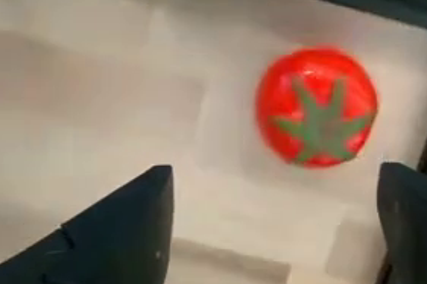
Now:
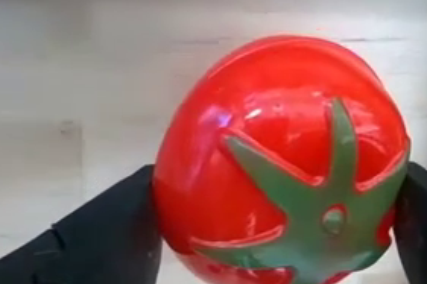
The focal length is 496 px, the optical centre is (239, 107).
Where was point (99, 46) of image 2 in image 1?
[229, 42]
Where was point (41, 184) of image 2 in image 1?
[181, 106]
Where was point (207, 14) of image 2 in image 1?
[287, 39]
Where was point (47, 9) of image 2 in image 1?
[209, 19]
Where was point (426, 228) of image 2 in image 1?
on the gripper
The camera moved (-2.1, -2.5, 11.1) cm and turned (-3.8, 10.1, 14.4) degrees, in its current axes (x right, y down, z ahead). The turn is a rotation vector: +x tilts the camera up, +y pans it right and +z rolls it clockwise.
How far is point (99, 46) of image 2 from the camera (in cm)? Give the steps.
In image 1: (229, 42)
Lens distortion: small
Without the rotation = (229, 42) rotated by (3.8, -10.1, -14.4) degrees = (120, 23)
Parallax in y = 23 - 46 = -23 px
Pixels from centre = 23 - 107 = -84 px
Depth = (focal length * move down - pixels from centre * move ahead) / parallax = (496 * (-2.5) - (-84) * 11.1) / (-23) = (-1240 - (-932.4)) / (-23) = -307.6 / (-23) = 13.4 cm
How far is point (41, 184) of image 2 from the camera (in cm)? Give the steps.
In image 1: (181, 106)
Lens distortion: small
Without the rotation = (181, 106) rotated by (3.8, -10.1, -14.4) degrees = (88, 99)
Parallax in y = 99 - 184 = -85 px
Pixels from centre = 99 - 107 = -8 px
Depth = (focal length * move down - pixels from centre * move ahead) / parallax = (496 * (-2.5) - (-8) * 11.1) / (-85) = (-1240 - (-88.8)) / (-85) = -1151.2 / (-85) = 13.5 cm
